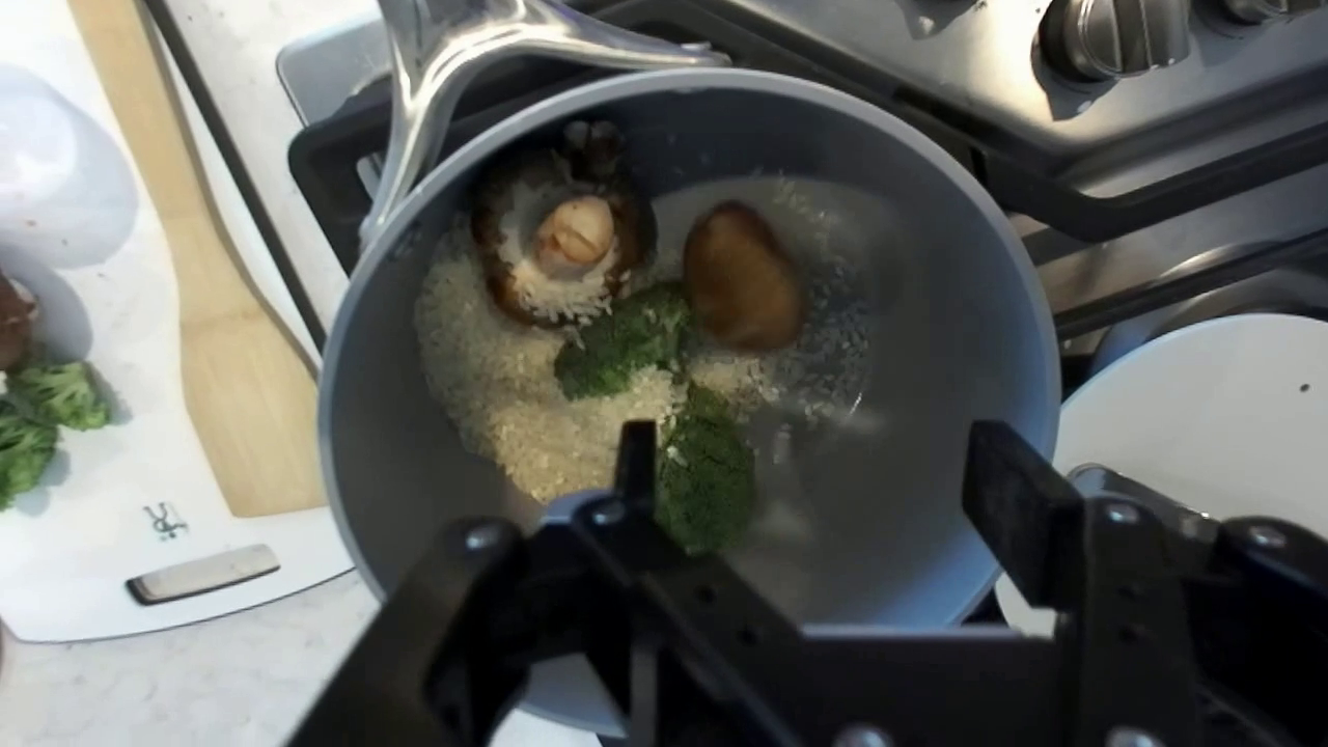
width of the brown mushroom at (x=740, y=273) in scene (inches) ... 1.6
the brown mushroom at (x=740, y=273) to the stove at (x=1127, y=112) dist (inches) ... 7.5
the stove at (x=1127, y=112) depth value (inches) ... 12.7
the pot depth from viewpoint (inches) ... 11.5
